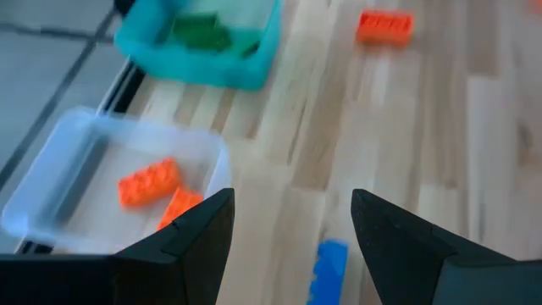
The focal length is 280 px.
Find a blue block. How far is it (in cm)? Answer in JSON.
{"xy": [330, 266], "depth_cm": 22.5}
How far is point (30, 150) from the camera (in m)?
1.451
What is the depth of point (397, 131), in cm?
29.9
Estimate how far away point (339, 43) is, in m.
0.361
